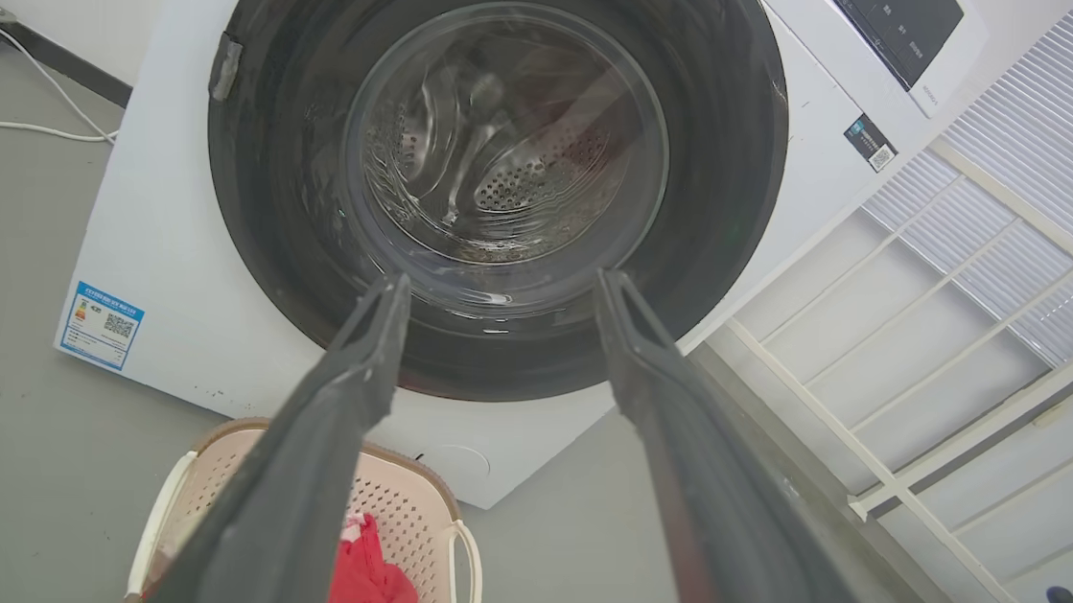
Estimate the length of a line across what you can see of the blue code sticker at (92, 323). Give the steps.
Physical size ≈ 7.2 cm
Edge pixels: (68, 313), (133, 340)
Size in pixels = sqrt((133 - 68)^2 + (340 - 313)^2) = 70 px
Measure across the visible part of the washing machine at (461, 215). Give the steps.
Physical size ≈ 74.7 cm
Edge pixels: (91, 215), (843, 215)
Size in pixels = 843 - 91 = 752 px
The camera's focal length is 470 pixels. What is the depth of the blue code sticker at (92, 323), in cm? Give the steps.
Depth = focal length * physical size / size in pixels = 470 * 7.2 / 70 = 48.3 cm
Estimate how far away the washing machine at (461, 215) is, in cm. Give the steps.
Depth = focal length * physical size / size in pixels = 470 * 74.7 / 752 = 46.7 cm
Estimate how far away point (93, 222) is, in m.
0.44
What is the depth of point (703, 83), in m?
0.38
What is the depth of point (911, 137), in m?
0.44
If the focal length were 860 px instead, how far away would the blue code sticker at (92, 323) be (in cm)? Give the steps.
Depth = focal length * physical size / size in pixels = 860 * 7.2 / 70 = 88.5 cm
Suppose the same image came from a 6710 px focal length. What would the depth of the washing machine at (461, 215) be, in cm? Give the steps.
Depth = focal length * physical size / size in pixels = 6710 * 74.7 / 752 = 666.5 cm
